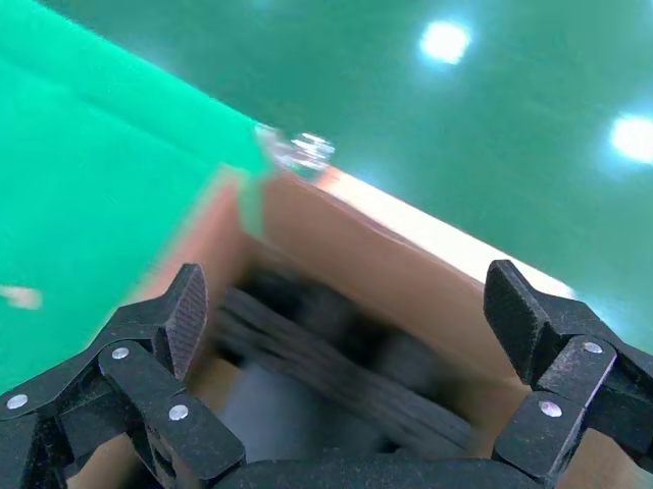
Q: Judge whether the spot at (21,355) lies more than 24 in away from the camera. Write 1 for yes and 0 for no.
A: 0
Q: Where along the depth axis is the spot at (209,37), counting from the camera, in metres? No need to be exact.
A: 0.50
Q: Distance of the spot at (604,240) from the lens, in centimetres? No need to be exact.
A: 48
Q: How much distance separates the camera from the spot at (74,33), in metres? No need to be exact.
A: 0.48
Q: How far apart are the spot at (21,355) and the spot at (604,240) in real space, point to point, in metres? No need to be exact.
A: 0.60
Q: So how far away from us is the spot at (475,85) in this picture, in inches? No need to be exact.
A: 20
